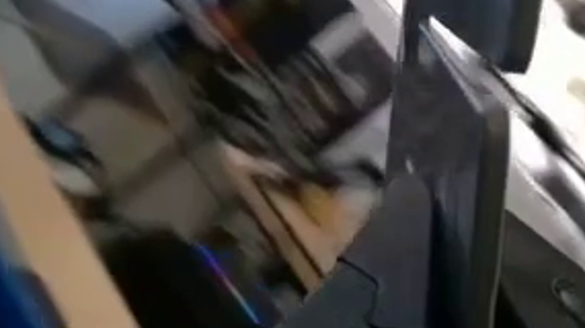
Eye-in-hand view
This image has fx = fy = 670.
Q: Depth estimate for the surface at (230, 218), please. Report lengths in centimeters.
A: 273.9 cm
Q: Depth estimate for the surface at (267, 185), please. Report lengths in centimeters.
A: 250.3 cm
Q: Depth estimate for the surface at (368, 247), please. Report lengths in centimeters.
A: 7.9 cm
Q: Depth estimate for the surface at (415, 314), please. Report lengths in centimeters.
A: 6.5 cm
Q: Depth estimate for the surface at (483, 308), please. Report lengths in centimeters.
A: 7.1 cm
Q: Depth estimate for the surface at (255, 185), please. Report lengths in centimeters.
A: 236.5 cm
